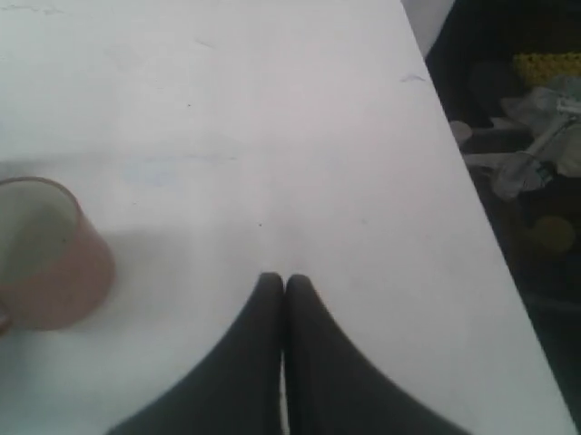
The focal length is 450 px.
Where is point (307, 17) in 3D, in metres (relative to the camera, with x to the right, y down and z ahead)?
(0.025, -0.250, 0.621)

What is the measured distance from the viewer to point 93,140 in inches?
18.40

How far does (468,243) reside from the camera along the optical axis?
43.3 centimetres

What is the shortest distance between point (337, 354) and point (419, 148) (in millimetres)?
447

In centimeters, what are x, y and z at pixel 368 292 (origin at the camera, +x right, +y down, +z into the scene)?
(7.0, 8.3, 39.7)

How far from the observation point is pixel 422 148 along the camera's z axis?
1.639ft

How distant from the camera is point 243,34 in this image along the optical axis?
589mm

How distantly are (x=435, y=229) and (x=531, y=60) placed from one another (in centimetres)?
231.8

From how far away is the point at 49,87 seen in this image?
1.648 feet

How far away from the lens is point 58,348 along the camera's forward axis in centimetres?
35.1

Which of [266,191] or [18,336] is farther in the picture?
[266,191]

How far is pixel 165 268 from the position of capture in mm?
396

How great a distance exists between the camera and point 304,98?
0.531 m

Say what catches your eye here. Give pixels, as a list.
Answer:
- pink mug (45, 257)

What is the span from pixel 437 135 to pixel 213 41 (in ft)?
0.991

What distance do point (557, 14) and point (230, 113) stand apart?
8.537 feet

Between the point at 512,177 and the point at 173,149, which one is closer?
the point at 173,149

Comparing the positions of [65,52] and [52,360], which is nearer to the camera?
[52,360]
